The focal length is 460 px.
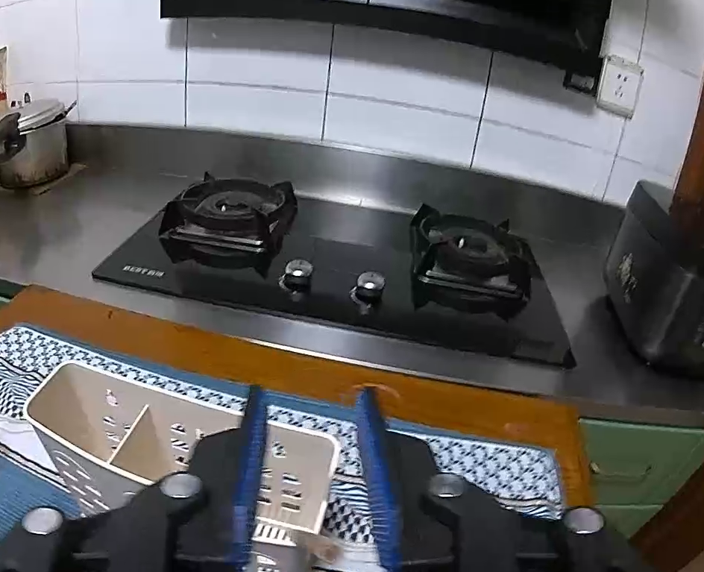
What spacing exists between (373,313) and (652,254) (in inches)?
17.75

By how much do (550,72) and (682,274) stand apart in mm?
503

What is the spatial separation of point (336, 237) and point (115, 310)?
418mm

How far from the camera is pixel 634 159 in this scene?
2.854 feet

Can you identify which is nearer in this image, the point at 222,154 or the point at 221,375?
the point at 221,375

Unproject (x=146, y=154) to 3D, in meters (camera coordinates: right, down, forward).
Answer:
(-0.486, -0.319, 0.989)

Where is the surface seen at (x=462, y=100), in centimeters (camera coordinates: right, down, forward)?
(23.3, -38.0, 87.6)

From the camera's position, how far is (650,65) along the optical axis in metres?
0.75

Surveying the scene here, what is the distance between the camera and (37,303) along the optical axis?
1.757 feet

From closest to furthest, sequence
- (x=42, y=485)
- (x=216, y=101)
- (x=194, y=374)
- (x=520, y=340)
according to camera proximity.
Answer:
(x=42, y=485) < (x=194, y=374) < (x=520, y=340) < (x=216, y=101)

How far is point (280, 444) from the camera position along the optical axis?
0.26 m

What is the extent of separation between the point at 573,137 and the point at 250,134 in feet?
2.32

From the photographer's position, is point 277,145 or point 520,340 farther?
point 277,145

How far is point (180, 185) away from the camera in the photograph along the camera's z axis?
37.98 inches

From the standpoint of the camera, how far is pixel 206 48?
873mm

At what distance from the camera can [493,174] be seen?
92.6cm

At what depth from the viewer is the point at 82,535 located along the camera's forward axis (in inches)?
2.46
